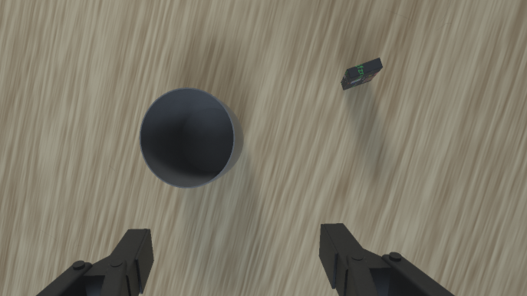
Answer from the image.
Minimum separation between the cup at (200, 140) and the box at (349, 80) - 100 millimeters
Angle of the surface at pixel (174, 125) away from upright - 10 deg
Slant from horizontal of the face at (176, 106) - 85 deg
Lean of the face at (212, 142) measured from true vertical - 90 deg
